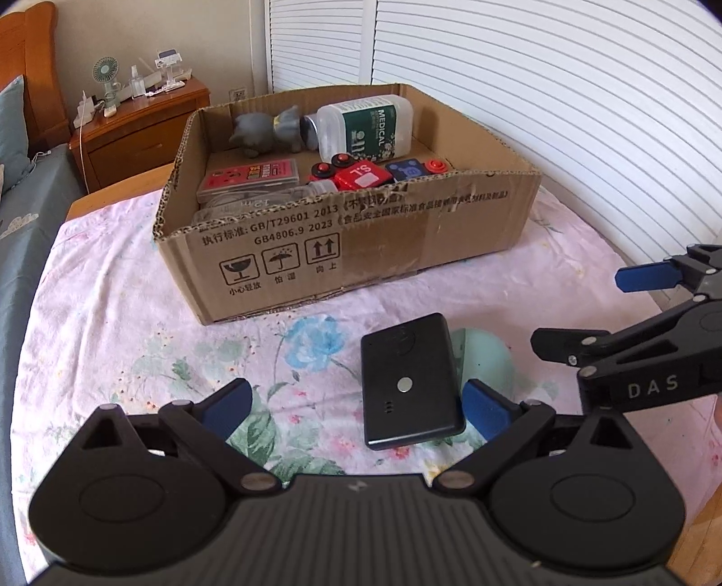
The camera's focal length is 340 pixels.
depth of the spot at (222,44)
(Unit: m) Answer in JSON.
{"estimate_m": 0.984}
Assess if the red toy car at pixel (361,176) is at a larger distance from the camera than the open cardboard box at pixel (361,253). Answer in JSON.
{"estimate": true}
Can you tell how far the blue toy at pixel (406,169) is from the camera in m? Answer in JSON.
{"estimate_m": 0.249}
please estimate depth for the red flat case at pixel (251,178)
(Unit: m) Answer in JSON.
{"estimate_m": 0.259}
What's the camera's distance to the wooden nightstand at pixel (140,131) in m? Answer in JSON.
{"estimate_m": 0.761}
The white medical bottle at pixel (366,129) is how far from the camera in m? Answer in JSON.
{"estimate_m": 0.271}
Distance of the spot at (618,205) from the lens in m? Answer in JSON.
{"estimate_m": 0.351}
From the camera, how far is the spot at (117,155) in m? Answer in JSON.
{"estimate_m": 0.761}
